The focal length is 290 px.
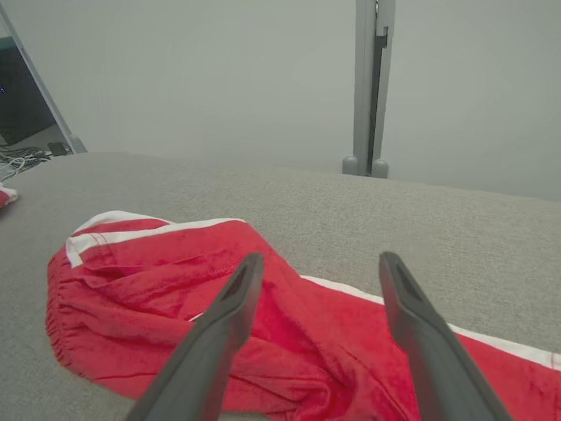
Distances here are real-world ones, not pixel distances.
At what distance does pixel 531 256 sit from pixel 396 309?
240mm

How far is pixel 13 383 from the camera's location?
0.205m

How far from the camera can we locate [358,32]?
55.9cm

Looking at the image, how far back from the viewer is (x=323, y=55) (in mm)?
609

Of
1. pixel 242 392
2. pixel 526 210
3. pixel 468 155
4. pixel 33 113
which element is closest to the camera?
pixel 242 392

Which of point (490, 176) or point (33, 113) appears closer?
point (490, 176)

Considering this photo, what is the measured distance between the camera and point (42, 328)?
0.237m

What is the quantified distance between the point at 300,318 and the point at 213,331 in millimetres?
95

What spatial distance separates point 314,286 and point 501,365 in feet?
0.427

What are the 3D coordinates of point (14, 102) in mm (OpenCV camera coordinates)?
(-1612, -657, 1935)

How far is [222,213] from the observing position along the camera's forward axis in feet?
1.097

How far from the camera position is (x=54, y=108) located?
3.457 ft

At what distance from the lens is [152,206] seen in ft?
1.198

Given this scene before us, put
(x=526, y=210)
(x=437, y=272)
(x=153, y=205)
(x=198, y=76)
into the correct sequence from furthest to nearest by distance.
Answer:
(x=198, y=76), (x=153, y=205), (x=526, y=210), (x=437, y=272)

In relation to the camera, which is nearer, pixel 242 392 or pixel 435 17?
pixel 242 392

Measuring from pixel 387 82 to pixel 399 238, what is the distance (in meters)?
0.438

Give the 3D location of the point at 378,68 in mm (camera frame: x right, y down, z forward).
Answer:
(198, -286, 585)

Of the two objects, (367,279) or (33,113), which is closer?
(367,279)

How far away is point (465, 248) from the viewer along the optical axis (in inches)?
9.59

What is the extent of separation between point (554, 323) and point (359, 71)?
557 millimetres

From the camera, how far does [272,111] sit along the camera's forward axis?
0.730 meters

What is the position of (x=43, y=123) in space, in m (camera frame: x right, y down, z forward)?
(-1.579, -0.580, 2.123)

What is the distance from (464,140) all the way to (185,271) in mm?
614
